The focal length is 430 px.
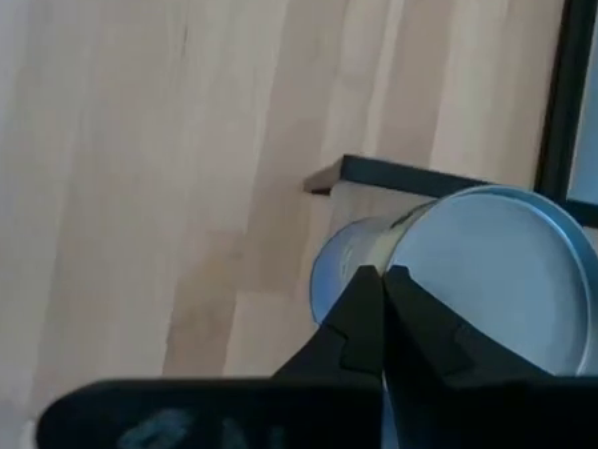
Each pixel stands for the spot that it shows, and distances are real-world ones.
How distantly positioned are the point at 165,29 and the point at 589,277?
33.8cm

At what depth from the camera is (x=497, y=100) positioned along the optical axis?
0.366m

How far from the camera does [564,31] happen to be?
1.197ft

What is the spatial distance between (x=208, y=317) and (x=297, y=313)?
0.071 meters

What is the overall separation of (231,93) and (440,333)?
31.7cm

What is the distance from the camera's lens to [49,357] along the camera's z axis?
1.137 feet

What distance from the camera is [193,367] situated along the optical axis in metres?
0.354

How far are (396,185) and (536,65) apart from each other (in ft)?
0.920

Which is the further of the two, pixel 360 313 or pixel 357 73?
pixel 357 73

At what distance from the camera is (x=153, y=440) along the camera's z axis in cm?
3.7

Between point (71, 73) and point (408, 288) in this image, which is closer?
point (408, 288)

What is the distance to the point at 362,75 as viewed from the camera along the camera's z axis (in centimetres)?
35.8

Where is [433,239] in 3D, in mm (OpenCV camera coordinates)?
(38, 4, 121)

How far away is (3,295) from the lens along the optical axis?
0.343 m

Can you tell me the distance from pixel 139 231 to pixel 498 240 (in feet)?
0.953

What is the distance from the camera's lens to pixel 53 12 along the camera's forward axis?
13.41 inches

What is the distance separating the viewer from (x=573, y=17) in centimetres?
35.8

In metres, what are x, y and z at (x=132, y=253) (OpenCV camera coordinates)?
(-0.129, 0.023, 0.349)

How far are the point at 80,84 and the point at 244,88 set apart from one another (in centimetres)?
12.4

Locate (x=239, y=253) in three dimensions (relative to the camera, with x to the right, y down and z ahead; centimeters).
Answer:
(-4.8, 2.4, 35.5)

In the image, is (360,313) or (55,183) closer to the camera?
(360,313)
